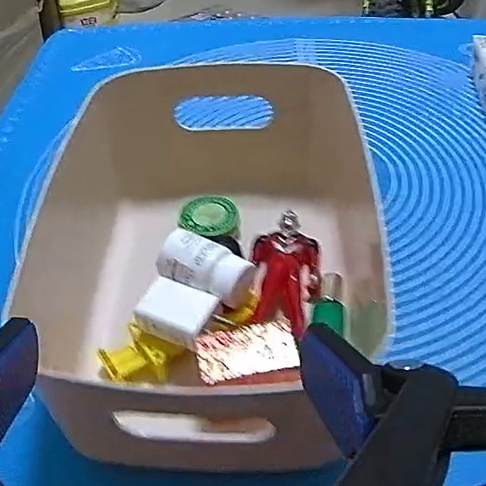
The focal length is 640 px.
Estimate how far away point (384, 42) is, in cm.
75.5
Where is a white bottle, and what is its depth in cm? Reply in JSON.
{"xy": [193, 261], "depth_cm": 41.7}
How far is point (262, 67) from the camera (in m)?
0.501
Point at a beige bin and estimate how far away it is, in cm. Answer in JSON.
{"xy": [126, 172], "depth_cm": 54.6}
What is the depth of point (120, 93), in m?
0.514
